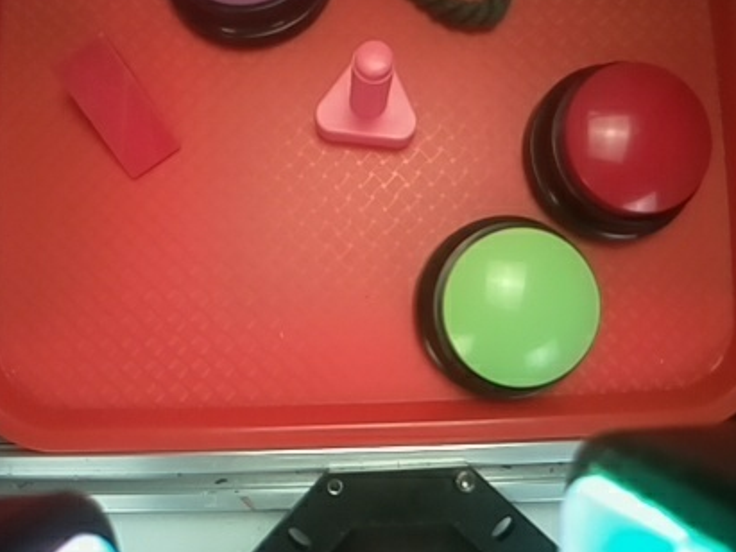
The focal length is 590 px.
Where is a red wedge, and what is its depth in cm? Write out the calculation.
Pixel: (117, 108)
Edges: (77, 52), (158, 164)
Apparent span = √((158 - 77)² + (164 - 52)²) = 138 px
Physical span ≈ 6.6 cm
Depth = focal length × physical span / apparent span = 590 × 6.6 / 138 = 28.2 cm
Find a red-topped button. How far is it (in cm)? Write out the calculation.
Pixel: (631, 138)
Edges: (632, 63), (632, 224)
Apparent span = 224 - 63 = 161 px
Physical span ≈ 7.4 cm
Depth = focal length × physical span / apparent span = 590 × 7.4 / 161 = 27.1 cm
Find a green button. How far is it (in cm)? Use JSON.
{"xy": [518, 301], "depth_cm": 26.0}
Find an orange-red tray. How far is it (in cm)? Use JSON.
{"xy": [255, 362], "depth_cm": 29.3}
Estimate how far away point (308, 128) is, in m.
0.30
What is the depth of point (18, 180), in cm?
29.3
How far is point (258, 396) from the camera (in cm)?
29.3
